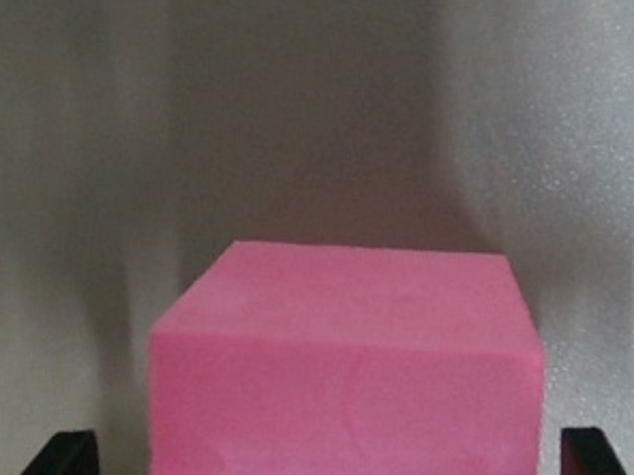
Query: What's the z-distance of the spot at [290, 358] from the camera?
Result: 12.5 centimeters.
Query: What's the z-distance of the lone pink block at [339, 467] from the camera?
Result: 12.7 centimeters.
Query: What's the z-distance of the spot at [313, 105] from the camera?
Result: 17.5 centimeters.
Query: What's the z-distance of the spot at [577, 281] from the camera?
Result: 17.6 centimeters.
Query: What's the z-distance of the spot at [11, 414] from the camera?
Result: 20.1 centimeters.
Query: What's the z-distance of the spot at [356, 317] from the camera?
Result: 13.6 centimeters.
